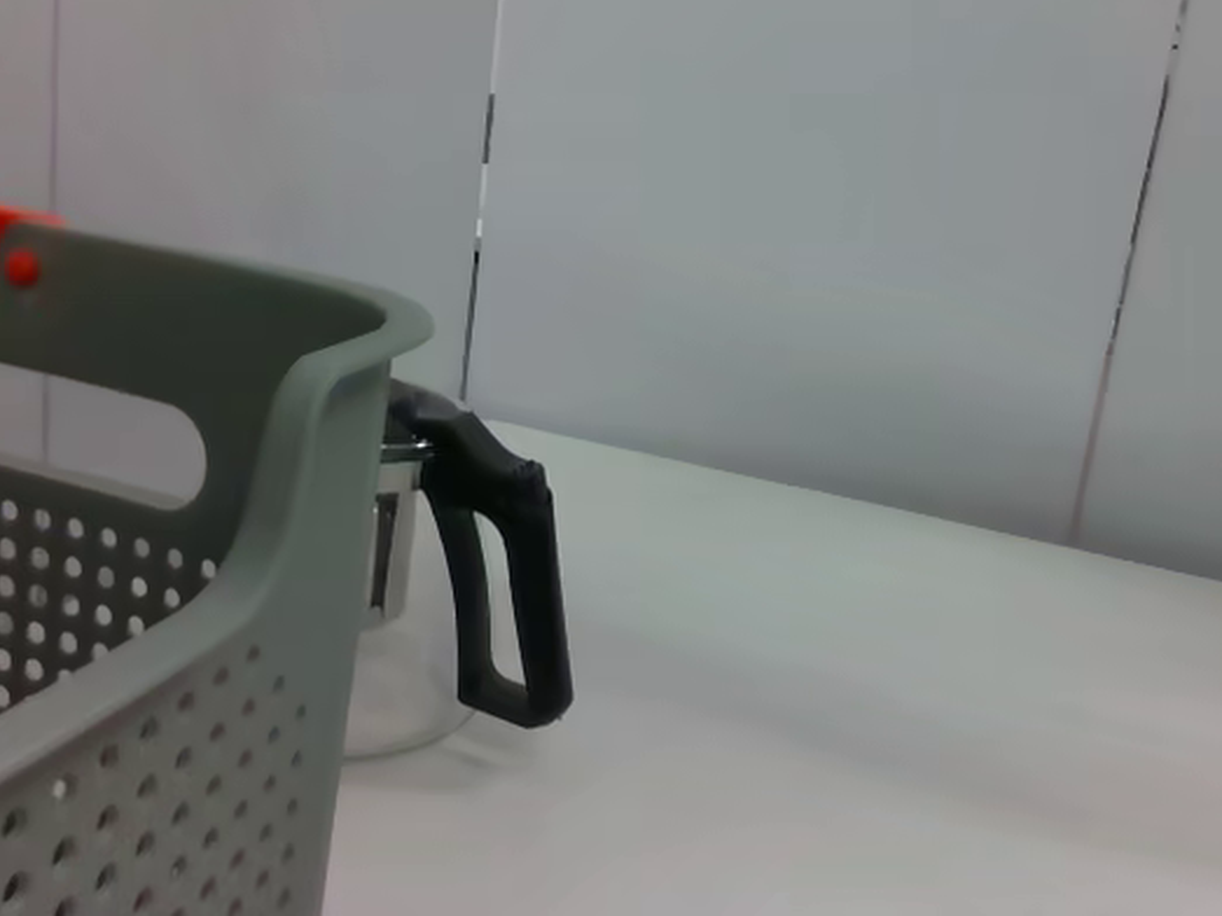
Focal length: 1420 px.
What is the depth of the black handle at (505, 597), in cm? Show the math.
Actual size ≈ 11.4 cm
Edges: (459, 407), (537, 727)
Size in pixels = √((537 - 459)² + (727 - 407)²) = 329 px
Distance from the camera = focal length · actual size / size in pixels = 1420 · 11.4 / 329 = 49.2 cm
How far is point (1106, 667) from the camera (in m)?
0.67
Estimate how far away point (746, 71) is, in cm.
83.3
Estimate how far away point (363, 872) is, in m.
0.44
